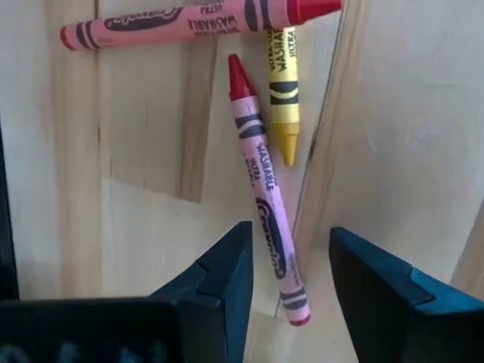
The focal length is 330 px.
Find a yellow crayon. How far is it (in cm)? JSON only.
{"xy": [281, 38], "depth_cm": 8.3}
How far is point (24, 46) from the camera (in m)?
0.109
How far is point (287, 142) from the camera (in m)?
0.090
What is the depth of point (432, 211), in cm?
8.8
